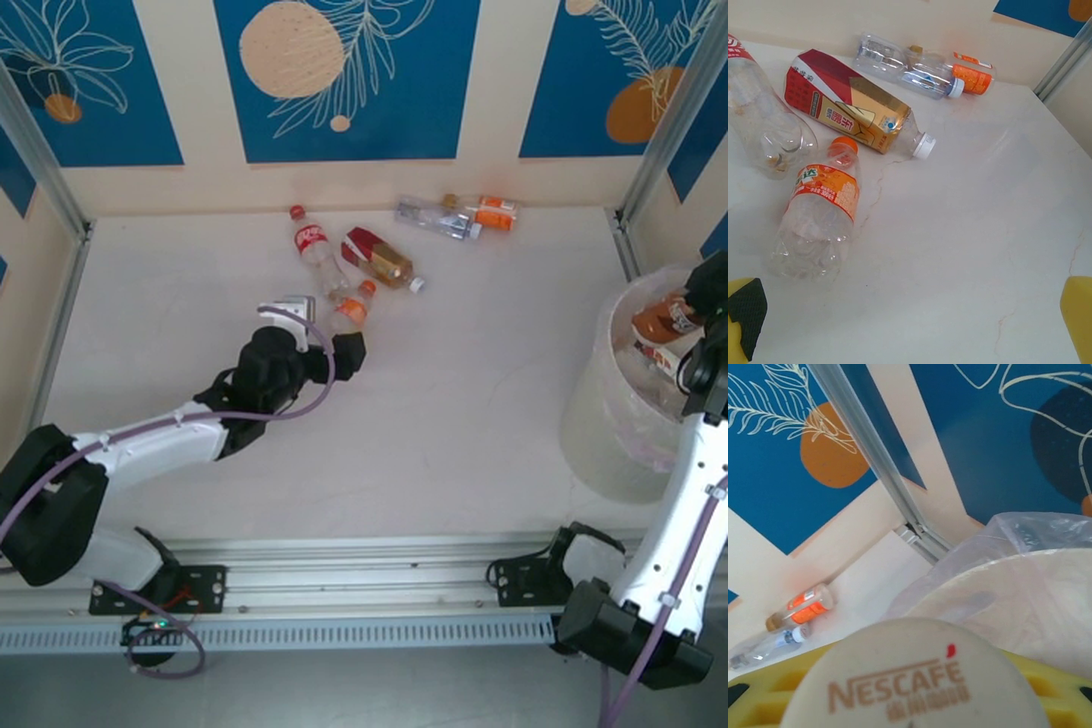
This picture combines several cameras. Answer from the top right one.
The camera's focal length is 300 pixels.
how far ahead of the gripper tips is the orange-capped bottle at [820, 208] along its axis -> About 5.0 in
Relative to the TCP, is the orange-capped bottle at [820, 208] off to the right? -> No
